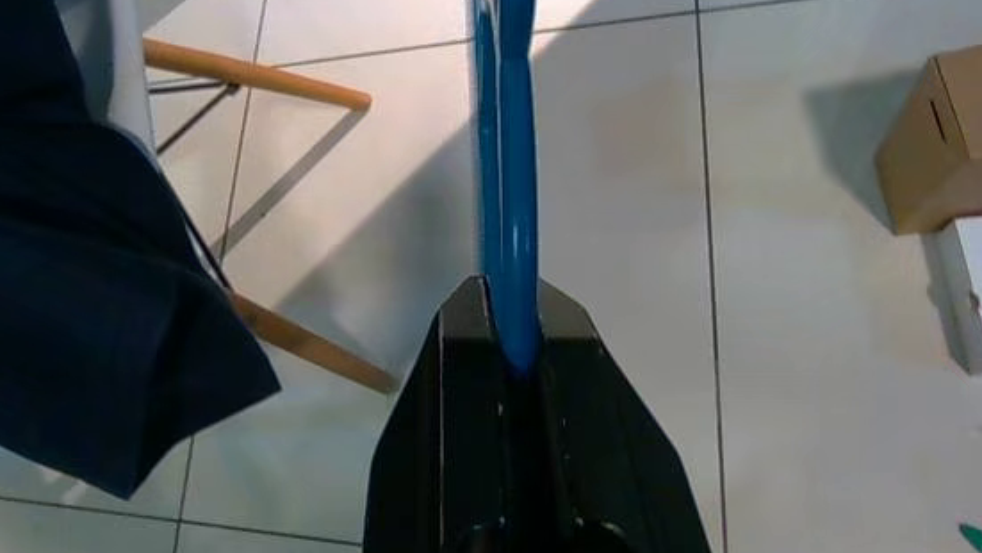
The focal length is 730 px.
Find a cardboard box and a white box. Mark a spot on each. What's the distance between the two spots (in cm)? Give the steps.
Cardboard box: pixel (947, 148), depth ~ 50.3 cm
White box: pixel (979, 288), depth ~ 54.6 cm
Gap across the image ~ 11.5 cm
Depth gap = 54.6 - 50.3 = 4.3 cm
Total distance = sqrt(gap across the image**2 + depth gap**2) = sqrt(11.5**2 + 4.3**2) = 12.3 cm
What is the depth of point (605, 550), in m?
0.06
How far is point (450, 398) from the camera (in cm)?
7.4
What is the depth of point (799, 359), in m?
0.65
